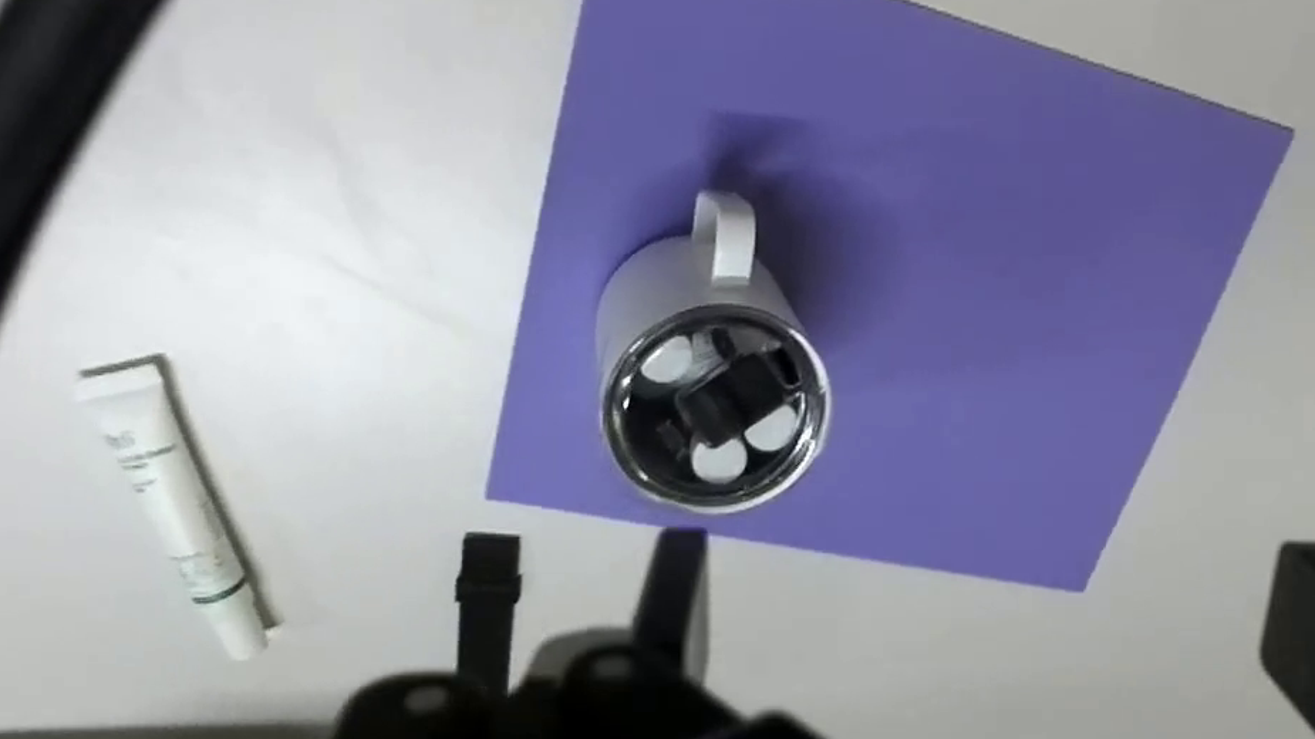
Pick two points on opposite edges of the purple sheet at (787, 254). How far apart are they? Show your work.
Physical size ≈ 32.6 cm
Edge pixels: (543, 206), (1199, 337)
Size in pixels = √((1199 − 543)² + (337 − 206)²) = 669 px
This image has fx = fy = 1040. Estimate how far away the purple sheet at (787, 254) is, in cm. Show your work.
Depth = focal length × physical size / size in pixels = 1040 × 32.6 / 669 = 50.7 cm
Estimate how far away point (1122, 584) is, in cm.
59.6
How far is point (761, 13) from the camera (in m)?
0.419
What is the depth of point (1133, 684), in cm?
63.5
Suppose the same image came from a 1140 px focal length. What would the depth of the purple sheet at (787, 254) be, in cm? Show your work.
Depth = focal length × physical size / size in pixels = 1140 × 32.6 / 669 = 55.6 cm
